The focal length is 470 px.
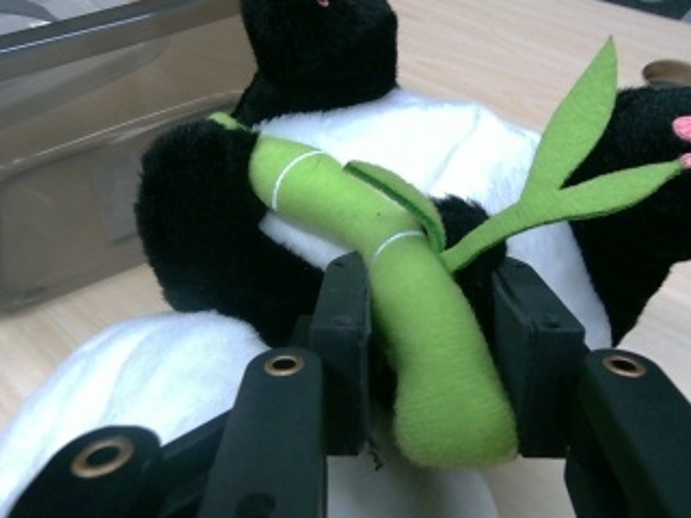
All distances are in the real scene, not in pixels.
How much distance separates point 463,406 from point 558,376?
15 millimetres

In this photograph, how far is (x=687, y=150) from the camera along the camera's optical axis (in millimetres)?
74

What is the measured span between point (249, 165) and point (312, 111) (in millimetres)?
36

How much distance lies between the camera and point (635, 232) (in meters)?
0.093

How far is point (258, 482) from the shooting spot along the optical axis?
1.91 inches

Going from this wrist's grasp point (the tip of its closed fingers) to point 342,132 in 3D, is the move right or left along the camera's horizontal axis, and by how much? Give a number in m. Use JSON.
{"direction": "left", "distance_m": 0.019}

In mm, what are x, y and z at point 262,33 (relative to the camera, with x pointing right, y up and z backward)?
(-20, 54, -114)

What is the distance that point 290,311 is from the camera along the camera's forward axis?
118 mm

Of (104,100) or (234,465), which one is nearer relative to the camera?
(234,465)

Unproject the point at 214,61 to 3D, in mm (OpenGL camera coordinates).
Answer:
(-59, 90, -218)

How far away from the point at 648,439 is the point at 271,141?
92 mm

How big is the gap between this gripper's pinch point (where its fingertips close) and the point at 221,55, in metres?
0.163

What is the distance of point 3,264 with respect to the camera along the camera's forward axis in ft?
0.742

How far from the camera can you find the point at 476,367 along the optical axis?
0.242ft

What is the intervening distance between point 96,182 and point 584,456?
23.1cm

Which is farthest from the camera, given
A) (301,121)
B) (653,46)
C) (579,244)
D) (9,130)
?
(653,46)

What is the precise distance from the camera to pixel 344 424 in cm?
7.4

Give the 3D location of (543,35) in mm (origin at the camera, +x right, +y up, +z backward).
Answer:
(161, 182, -368)

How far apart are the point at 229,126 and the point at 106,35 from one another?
0.114 m

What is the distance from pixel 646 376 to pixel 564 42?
0.379m

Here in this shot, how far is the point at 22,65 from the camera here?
7.09 inches

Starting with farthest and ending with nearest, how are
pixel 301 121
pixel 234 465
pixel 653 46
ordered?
pixel 653 46 → pixel 301 121 → pixel 234 465

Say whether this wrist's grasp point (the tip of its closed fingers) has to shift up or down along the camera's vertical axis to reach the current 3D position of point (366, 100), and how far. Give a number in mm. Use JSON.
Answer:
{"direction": "up", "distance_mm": 52}

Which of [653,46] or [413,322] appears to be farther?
[653,46]

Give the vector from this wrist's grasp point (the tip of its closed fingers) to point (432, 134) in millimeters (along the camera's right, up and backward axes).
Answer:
(3, 37, -1)

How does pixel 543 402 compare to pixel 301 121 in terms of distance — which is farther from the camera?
pixel 301 121

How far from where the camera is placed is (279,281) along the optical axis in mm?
115
